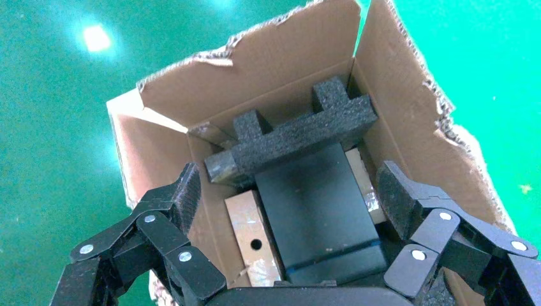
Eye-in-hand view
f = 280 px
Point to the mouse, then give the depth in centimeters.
Not in frame.
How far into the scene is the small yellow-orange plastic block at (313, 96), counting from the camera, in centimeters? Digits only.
Not in the image.
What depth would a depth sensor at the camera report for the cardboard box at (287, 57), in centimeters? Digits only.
27.0
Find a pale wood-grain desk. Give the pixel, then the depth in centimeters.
No pale wood-grain desk in this image.
